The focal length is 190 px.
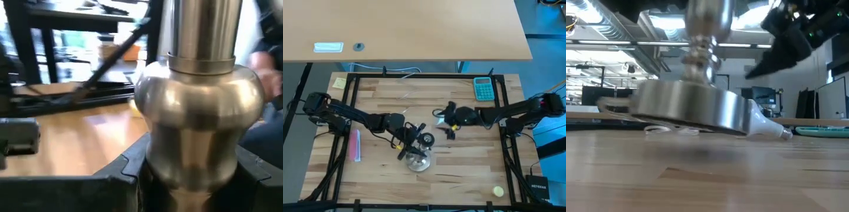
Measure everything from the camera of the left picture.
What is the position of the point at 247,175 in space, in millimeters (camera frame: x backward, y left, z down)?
(-58, -34, 23)

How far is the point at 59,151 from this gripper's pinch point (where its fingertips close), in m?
0.375

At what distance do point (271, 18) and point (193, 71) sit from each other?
0.258 m

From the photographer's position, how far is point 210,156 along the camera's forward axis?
0.059 m

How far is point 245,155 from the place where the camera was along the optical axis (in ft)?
0.228

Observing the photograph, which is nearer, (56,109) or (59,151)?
(59,151)

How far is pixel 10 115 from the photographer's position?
487 millimetres

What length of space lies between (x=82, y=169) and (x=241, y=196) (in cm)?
36.6

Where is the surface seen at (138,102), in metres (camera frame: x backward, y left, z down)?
(-0.065, 0.001, -0.001)

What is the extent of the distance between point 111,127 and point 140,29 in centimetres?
27.3

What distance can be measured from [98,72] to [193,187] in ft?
1.757

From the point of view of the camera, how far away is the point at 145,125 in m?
0.538

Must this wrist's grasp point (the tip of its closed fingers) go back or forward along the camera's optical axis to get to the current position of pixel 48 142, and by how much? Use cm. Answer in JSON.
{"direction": "forward", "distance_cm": 33.3}

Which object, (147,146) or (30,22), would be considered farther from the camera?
(30,22)

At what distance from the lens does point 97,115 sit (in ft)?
1.857

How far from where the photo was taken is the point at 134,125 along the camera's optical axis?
53.5 centimetres

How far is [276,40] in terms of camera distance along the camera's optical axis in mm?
237

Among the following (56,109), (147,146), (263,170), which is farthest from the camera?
(56,109)

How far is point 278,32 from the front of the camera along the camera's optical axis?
231mm

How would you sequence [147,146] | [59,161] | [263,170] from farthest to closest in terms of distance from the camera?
[59,161] > [147,146] > [263,170]

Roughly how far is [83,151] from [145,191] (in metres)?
0.379

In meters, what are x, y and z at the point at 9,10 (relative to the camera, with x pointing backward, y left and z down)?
(-0.601, 0.387, -0.282)

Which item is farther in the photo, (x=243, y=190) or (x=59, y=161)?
(x=59, y=161)

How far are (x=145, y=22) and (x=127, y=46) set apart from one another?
0.086 metres

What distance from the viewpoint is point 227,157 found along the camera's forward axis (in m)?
0.061

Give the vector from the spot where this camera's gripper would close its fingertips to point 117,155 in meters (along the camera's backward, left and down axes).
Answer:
(-0.317, 0.073, 0.089)

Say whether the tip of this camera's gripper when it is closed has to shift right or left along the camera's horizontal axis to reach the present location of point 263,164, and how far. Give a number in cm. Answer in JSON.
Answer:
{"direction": "right", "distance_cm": 2.1}
